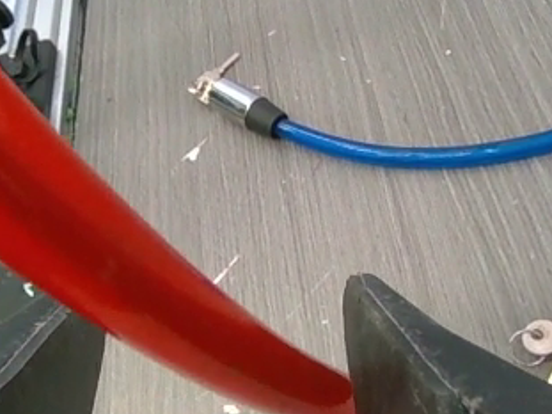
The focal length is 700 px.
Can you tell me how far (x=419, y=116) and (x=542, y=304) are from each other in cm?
14.8

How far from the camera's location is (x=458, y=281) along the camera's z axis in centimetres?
38.7

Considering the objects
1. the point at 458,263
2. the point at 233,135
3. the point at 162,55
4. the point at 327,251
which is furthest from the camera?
the point at 162,55

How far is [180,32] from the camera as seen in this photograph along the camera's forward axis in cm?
57.7

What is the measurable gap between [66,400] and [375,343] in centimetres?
5.2

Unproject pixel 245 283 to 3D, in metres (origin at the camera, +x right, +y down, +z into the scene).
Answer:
(-0.019, 0.046, 0.425)

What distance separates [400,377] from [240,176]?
0.376 meters

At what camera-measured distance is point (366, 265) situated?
409 millimetres

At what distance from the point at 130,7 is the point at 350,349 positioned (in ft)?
1.768

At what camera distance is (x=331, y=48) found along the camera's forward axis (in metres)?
0.515

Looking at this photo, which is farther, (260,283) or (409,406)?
(260,283)

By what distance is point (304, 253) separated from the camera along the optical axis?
0.425 meters

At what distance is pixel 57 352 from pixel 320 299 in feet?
0.996

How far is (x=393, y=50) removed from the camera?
19.54 inches

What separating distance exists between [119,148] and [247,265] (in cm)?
15.7

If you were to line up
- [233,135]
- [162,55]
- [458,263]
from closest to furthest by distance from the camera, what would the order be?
[458,263]
[233,135]
[162,55]

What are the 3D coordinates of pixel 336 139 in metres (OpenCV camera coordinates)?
(0.038, -0.043, 0.451)

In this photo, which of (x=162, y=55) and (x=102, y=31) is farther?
(x=102, y=31)

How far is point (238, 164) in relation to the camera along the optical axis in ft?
1.568

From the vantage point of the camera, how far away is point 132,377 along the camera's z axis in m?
0.410

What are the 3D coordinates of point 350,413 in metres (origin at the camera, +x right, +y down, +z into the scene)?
(0.014, 0.039, 0.132)

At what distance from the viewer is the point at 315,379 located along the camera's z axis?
0.394 ft

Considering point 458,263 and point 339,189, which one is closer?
point 458,263
